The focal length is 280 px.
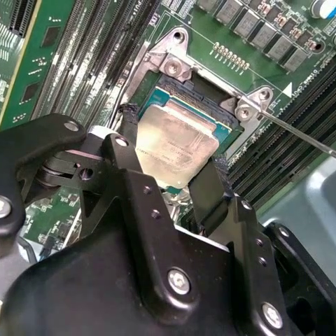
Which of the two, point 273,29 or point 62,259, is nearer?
point 62,259

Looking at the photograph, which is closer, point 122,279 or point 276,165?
point 122,279

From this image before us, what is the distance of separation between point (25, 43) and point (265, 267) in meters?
0.117

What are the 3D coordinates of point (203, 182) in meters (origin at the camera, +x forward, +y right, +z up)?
(0.150, 0.019, -0.008)

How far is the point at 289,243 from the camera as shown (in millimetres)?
113

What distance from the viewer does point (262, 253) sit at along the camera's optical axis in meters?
0.092

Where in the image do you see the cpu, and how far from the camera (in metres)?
(177,140), 0.143 metres

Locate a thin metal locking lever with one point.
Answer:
(317, 140)

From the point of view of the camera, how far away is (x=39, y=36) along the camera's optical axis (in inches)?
4.30

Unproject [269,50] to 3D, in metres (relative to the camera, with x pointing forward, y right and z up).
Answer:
(0.138, 0.049, 0.057)

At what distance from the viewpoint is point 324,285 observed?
0.097 metres

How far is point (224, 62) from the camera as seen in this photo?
14.2 cm

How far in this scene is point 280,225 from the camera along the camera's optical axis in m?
0.123

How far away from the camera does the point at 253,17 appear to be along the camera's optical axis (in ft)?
0.418

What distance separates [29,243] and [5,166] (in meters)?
0.173

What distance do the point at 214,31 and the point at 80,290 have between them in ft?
0.415

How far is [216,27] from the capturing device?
0.133 metres

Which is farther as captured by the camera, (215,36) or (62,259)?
(215,36)

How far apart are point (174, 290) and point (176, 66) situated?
0.110 metres
